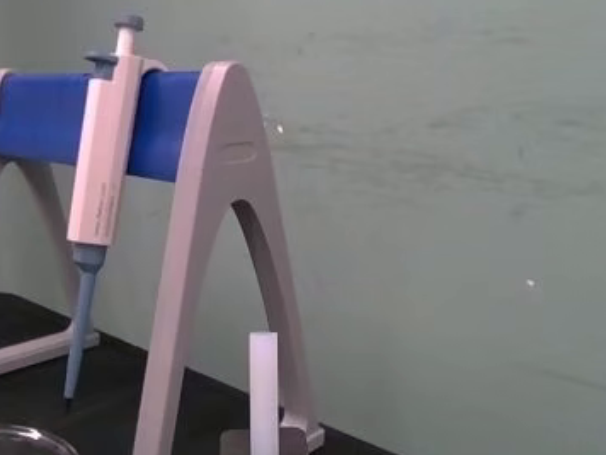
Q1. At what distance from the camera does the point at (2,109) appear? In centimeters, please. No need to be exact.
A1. It's roughly 53 centimeters from the lens.

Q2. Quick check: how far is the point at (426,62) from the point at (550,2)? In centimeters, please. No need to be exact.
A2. Somewhere around 13 centimeters.

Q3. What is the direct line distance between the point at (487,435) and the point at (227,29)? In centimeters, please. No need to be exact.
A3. roughly 57 centimeters

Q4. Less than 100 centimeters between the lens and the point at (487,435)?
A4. Yes.

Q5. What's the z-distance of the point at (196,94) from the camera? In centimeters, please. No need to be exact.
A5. The camera is 38 centimeters from the point at (196,94).

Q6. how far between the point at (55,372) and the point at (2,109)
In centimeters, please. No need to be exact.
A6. I'd say 24 centimeters.

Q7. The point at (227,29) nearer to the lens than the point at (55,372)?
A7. No.

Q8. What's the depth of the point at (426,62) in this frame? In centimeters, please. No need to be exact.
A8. I'd say 70 centimeters.

